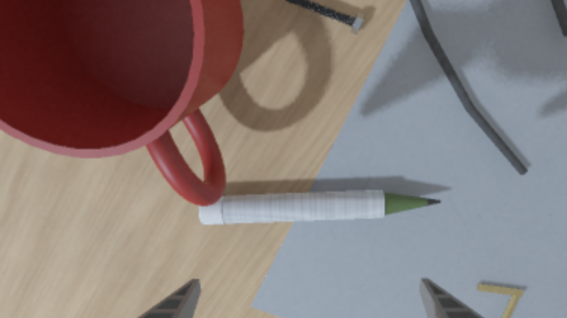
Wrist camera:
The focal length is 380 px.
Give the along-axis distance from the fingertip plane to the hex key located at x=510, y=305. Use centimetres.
7.6 centimetres

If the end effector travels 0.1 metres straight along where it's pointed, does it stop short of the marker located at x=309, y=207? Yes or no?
no

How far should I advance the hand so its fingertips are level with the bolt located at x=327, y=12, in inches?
3.0 inches

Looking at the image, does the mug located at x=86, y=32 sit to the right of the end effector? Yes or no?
no

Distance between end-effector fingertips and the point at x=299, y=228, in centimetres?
8.2 centimetres

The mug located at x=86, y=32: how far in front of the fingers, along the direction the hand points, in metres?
0.077 metres

